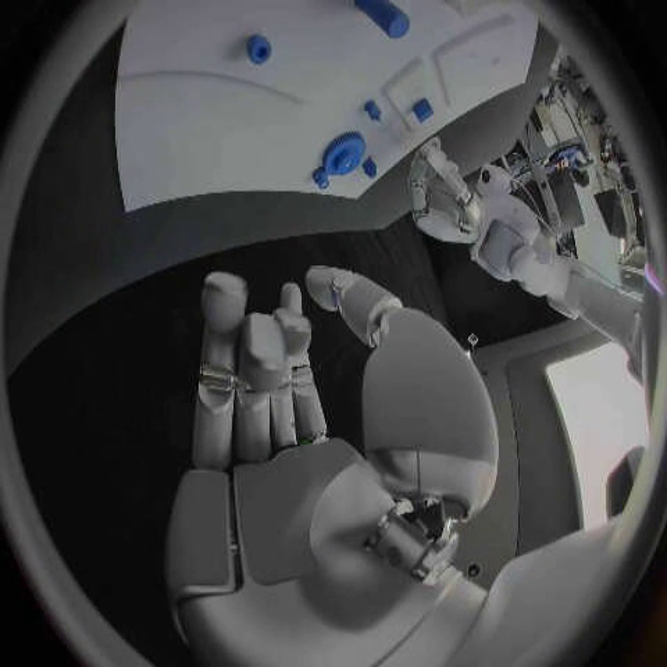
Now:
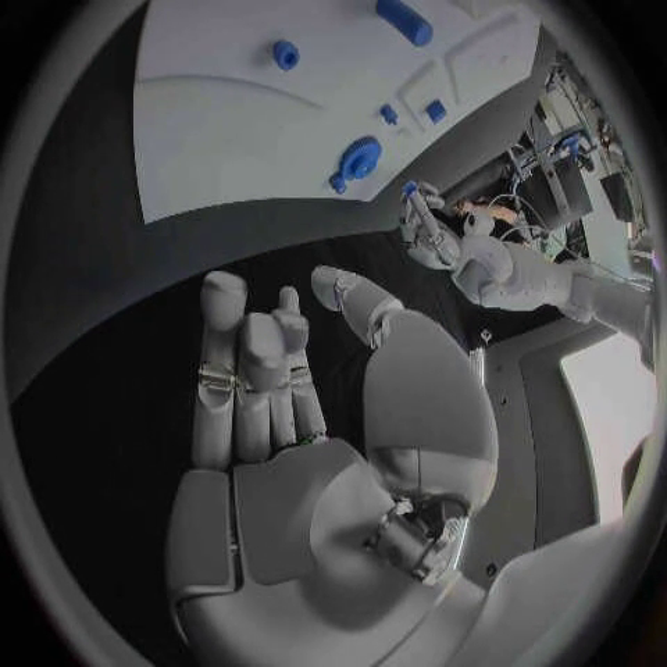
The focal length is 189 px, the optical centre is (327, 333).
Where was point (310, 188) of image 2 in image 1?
[295, 181]
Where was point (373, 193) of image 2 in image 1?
[359, 191]
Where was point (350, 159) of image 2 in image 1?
[333, 154]
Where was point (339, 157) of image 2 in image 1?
[322, 152]
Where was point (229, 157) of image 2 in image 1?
[211, 148]
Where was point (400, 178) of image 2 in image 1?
[386, 178]
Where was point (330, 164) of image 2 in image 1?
[313, 158]
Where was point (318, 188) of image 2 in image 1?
[302, 181]
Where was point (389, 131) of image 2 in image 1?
[374, 128]
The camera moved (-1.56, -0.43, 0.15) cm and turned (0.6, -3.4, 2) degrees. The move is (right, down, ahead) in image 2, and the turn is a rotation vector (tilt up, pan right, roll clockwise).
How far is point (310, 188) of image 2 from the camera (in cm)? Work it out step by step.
Match in image 1: (295, 181)
Lens distortion: too large to triangulate
Depth by eye ≈ 23.1 cm
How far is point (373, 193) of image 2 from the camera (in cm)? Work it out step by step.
Match in image 1: (359, 191)
Lens distortion: too large to triangulate
Depth by eye ≈ 34.7 cm
